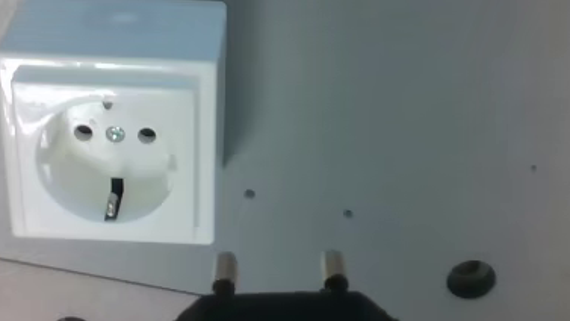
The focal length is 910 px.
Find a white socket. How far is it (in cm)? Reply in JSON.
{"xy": [109, 81], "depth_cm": 25.1}
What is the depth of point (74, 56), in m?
0.252
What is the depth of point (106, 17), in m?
0.273
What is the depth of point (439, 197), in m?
0.322
